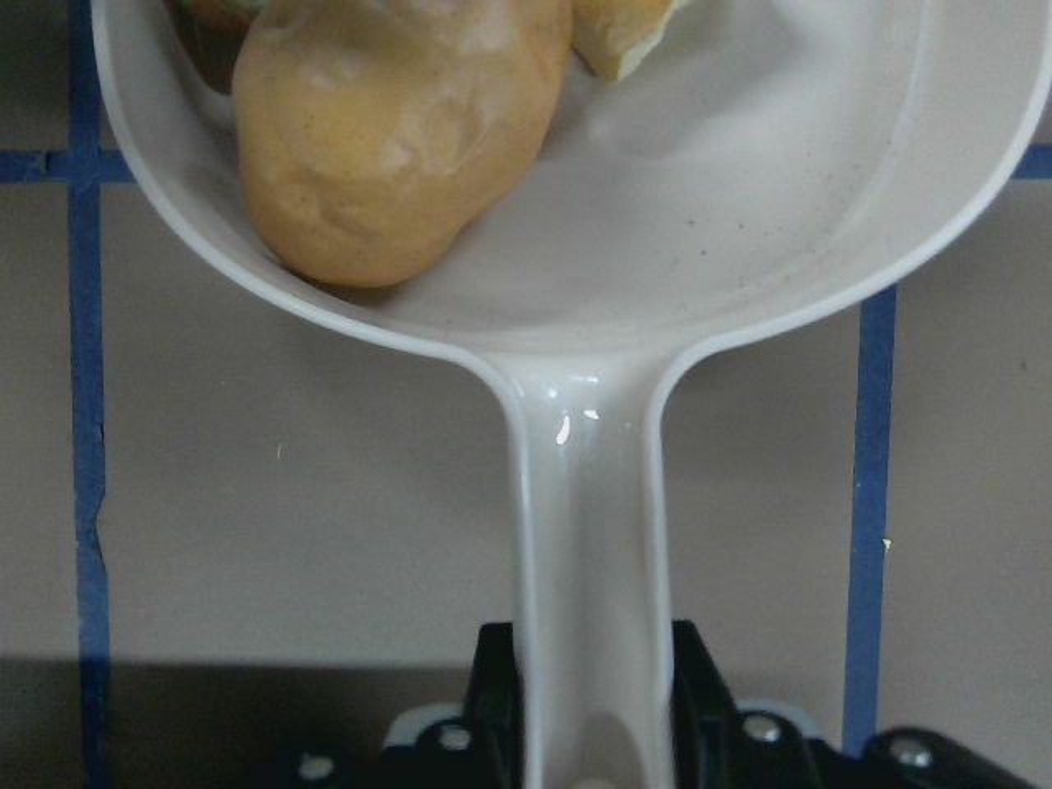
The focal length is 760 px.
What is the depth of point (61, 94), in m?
0.229
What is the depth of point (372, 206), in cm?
17.2
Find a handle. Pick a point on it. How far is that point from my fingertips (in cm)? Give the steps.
Where the fingertips would meet: at (587, 675), depth ≈ 16.0 cm
Handle: at (594, 617), depth ≈ 14.4 cm
Forward = object depth − fingertip depth = 14.4 − 16.0 = -1.6 cm
Right of the fingertips ≈ 0.0 cm
Down from the fingertips ≈ -1.7 cm
Straight-line distance = √(forward² + right² + down²) = √((-1.6)² + 0.0² + (-1.7)²) = 2.3 cm
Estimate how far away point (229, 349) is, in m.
0.231
